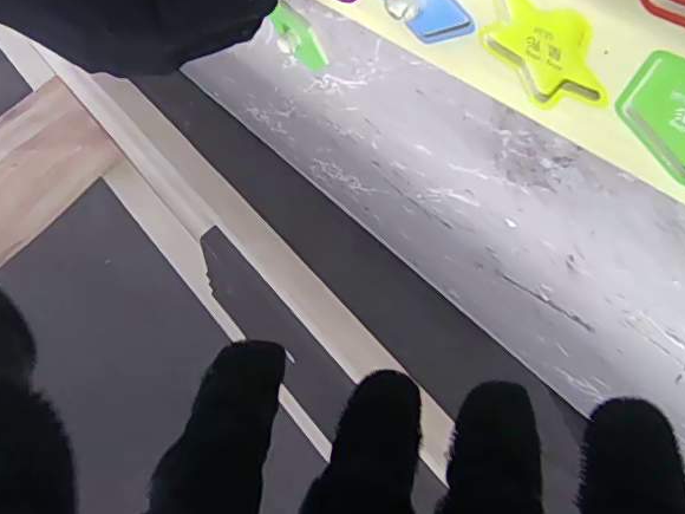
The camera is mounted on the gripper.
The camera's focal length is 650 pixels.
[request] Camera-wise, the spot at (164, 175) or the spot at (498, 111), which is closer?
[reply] the spot at (498, 111)
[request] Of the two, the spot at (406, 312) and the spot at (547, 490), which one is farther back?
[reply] the spot at (406, 312)
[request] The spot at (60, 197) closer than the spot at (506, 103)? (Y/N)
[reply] N
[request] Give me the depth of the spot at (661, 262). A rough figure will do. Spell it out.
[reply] twenty-seven centimetres
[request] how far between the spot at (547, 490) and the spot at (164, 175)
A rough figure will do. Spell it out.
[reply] forty-seven centimetres
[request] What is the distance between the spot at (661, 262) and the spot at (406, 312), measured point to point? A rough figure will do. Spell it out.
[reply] thirty-two centimetres
